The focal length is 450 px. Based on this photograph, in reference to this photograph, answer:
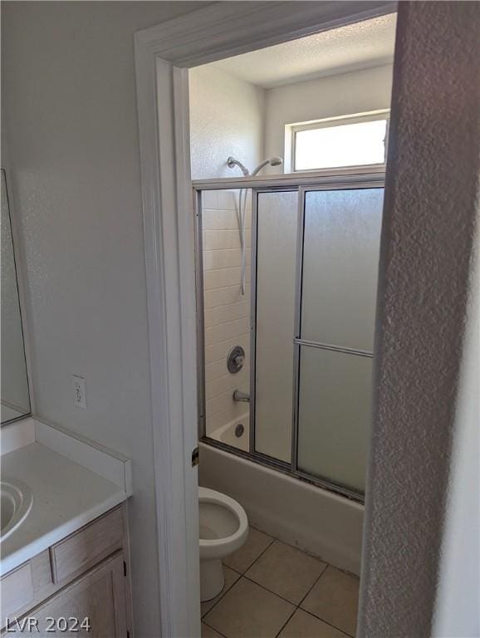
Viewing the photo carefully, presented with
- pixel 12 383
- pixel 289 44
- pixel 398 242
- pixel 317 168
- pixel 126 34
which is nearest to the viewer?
pixel 398 242

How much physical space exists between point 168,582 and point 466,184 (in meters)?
1.49

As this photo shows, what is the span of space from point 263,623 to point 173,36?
2.12m

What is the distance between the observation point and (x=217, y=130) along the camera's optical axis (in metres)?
2.67

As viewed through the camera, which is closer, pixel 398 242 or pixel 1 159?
pixel 398 242

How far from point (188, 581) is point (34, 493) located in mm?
597

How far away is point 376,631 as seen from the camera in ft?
2.12

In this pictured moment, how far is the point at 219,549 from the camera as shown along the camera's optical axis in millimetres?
1825

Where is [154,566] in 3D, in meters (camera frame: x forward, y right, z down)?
(1.49, -0.28, 0.82)

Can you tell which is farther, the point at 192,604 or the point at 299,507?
the point at 299,507

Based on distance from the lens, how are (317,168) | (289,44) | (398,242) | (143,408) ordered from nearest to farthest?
1. (398,242)
2. (143,408)
3. (289,44)
4. (317,168)

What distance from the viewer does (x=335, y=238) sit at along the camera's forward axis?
2.13 meters

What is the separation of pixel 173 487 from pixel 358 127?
246 cm

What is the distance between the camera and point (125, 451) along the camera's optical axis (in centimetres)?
147

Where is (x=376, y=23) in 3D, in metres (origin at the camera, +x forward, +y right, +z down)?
(2.01, 0.61, -1.32)

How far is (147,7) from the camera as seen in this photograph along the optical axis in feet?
3.59

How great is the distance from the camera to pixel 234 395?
297cm

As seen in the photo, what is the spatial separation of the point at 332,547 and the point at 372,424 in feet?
6.13

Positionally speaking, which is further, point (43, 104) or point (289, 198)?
point (289, 198)

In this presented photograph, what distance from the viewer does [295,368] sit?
2.32m

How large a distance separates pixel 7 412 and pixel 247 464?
1264 millimetres

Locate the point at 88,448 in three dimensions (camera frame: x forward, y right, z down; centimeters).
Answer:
(154, -52, 44)

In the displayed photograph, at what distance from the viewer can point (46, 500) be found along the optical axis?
1.39 metres
